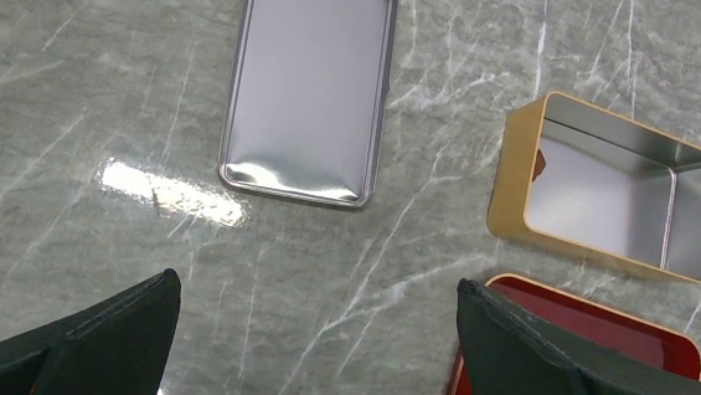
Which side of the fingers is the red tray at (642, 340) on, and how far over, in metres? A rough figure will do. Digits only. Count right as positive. 0.29
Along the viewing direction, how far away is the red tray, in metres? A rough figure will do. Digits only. 0.44
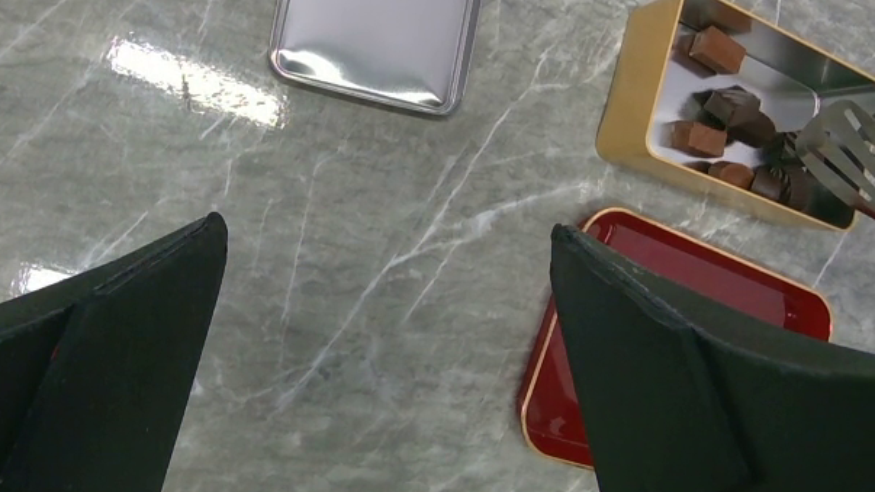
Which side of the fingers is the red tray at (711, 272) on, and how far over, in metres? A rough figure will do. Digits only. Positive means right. 0.23
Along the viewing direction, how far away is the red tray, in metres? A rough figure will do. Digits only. 0.42
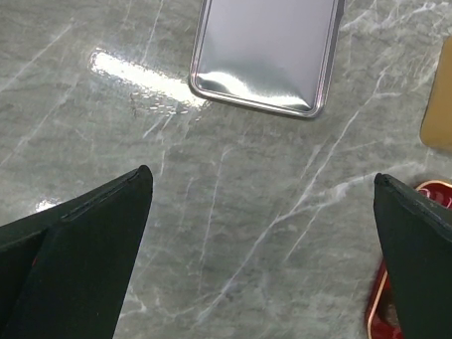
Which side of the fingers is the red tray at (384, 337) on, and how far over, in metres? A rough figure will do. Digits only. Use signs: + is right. 0.11
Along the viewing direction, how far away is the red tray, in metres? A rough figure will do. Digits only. 0.36
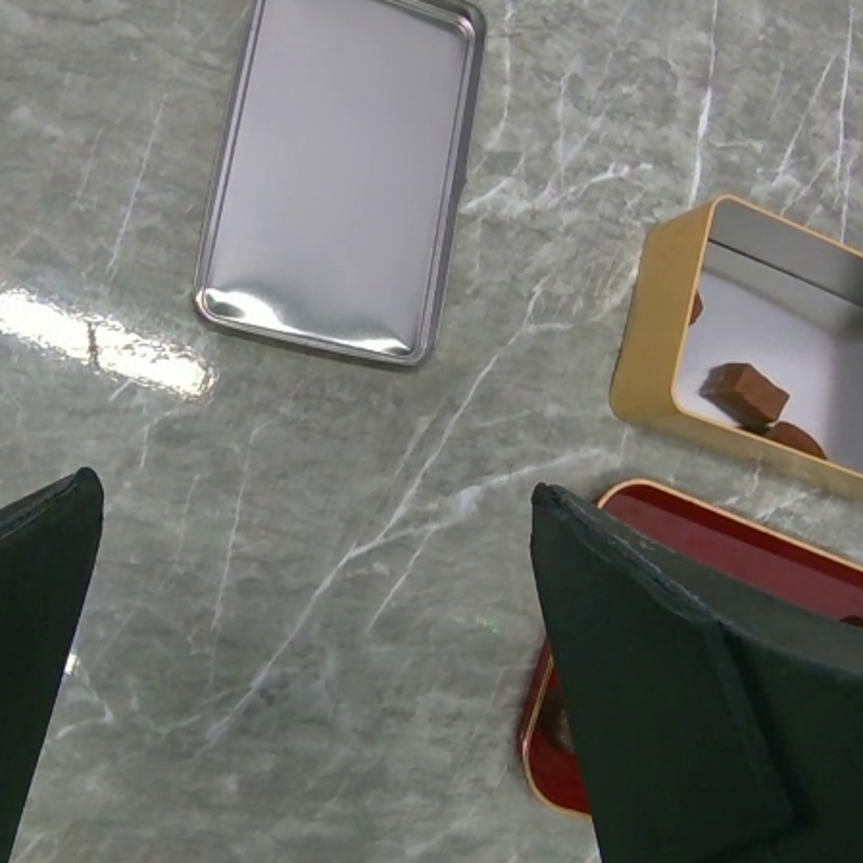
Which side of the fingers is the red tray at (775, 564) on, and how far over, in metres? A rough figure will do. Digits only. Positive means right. 0.25
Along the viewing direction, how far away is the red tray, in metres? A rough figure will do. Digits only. 0.42
